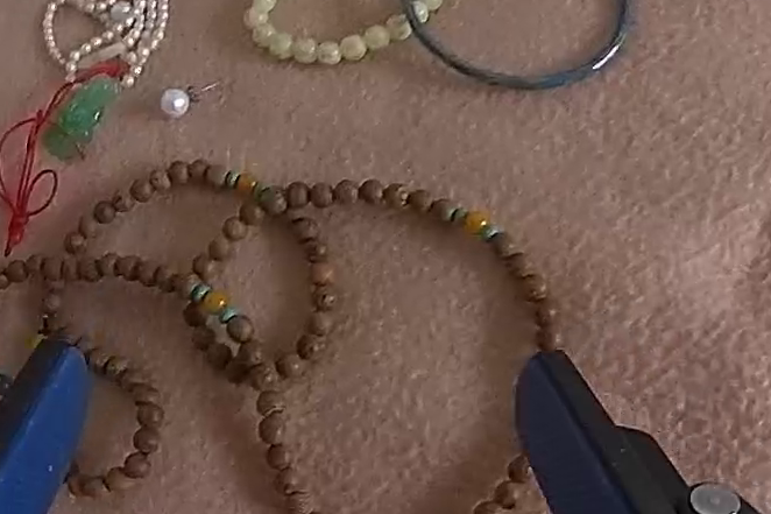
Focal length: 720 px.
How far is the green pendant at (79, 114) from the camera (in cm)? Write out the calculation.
Real size ≈ 3.1 cm
Edge pixels: (54, 158), (102, 77)
Size in pixels = √((102 − 54)² + (158 − 77)²) = 94 px
Depth = focal length × real size / size in pixels = 720 × 3.1 / 94 = 23.7 cm
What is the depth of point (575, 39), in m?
0.198
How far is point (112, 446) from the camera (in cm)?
17.3
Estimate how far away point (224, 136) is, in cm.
21.2
